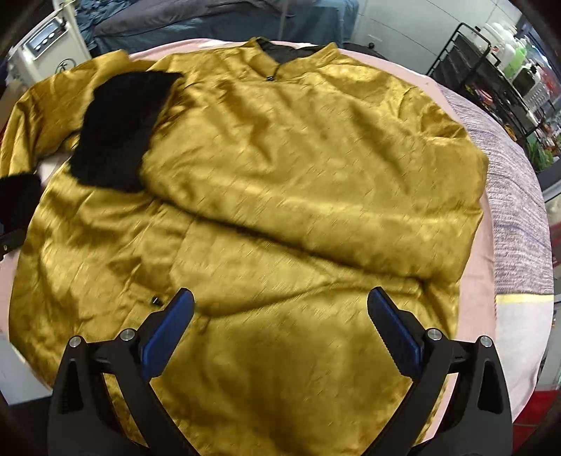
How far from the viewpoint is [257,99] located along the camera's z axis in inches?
7.22

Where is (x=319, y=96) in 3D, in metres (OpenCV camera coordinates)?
(0.039, -0.130, 0.180)

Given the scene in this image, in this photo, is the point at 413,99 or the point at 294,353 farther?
the point at 413,99

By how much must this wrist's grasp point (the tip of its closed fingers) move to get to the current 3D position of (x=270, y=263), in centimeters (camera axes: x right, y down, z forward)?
(-0.8, -1.1, 3.1)

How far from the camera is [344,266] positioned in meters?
0.16

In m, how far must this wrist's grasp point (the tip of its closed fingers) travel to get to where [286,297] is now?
0.03

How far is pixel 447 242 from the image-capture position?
136 mm

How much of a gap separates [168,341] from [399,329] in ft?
0.33

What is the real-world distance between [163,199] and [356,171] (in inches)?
6.80

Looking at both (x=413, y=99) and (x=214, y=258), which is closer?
(x=214, y=258)

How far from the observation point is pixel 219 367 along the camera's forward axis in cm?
12.9

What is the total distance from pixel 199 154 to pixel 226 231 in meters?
0.07

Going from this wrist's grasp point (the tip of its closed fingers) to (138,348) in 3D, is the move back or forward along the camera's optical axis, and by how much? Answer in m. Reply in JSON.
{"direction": "back", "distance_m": 0.071}

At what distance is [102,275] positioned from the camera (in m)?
0.15

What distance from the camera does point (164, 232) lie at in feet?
0.56

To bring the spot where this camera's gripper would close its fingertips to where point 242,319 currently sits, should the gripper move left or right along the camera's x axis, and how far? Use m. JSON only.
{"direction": "left", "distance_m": 0.028}

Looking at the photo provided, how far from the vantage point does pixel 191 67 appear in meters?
0.24

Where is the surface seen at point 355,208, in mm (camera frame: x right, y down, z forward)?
(57, -15, 155)

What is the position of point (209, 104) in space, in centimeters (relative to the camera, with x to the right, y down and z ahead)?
(-7.0, -12.5, 18.1)

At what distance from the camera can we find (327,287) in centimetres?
15.5

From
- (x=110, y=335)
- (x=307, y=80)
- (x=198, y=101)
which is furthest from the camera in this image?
(x=307, y=80)

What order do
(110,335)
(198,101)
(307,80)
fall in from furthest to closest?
(307,80), (198,101), (110,335)

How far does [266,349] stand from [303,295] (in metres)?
0.05

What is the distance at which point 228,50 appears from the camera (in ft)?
0.83

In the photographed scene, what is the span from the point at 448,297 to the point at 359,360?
106 mm

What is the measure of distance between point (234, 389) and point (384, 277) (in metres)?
0.15
